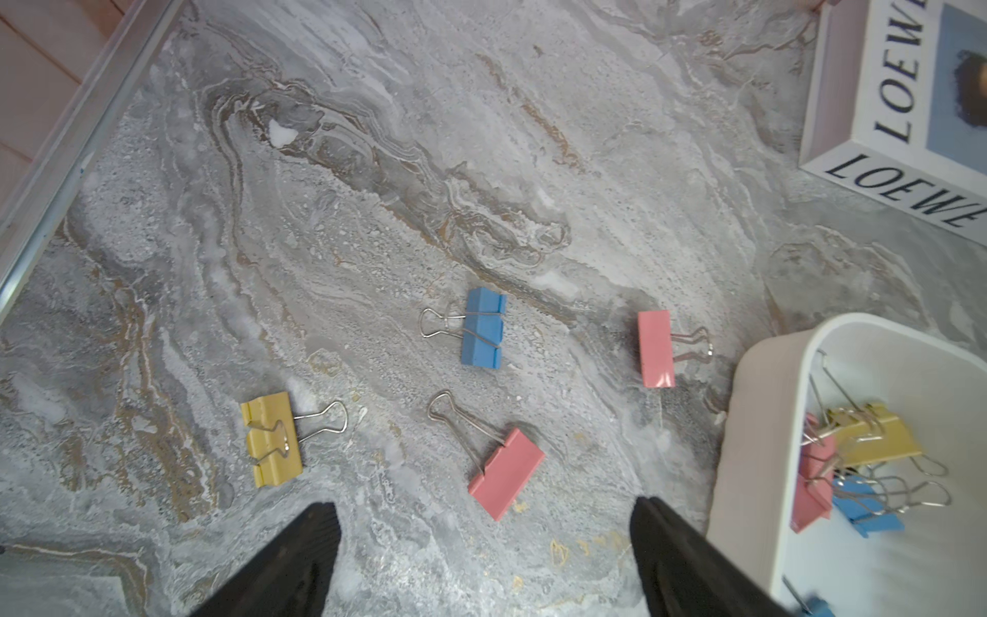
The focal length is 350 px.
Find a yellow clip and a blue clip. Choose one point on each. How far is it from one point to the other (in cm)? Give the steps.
Yellow clip: pixel (272, 438), depth ≈ 20.8 cm
Blue clip: pixel (869, 521), depth ≈ 25.2 cm
Difference across the image ≈ 41.4 cm
Depth difference = 25.2 − 20.8 = 4.4 cm
Total distance = √(difference across the image² + depth difference²) = √(41.4² + 4.4²) = 41.6 cm
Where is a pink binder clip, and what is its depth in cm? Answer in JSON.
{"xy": [501, 478], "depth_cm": 22.4}
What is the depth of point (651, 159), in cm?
28.4
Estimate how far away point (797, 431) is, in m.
0.199
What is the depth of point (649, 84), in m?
0.293
